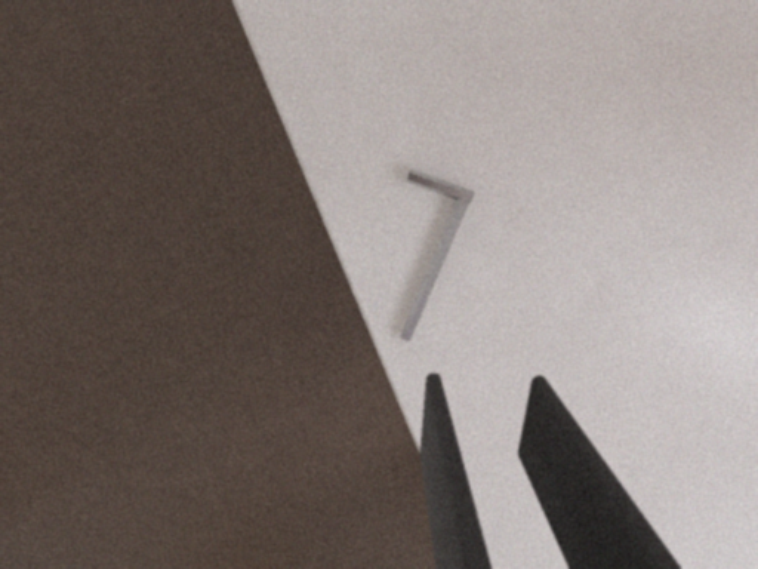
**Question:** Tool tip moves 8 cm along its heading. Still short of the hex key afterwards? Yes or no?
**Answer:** Yes.

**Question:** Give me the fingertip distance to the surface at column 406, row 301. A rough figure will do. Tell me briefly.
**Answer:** My estimate: 13 cm.

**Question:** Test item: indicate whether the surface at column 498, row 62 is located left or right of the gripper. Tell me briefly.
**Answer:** Hmm, right.

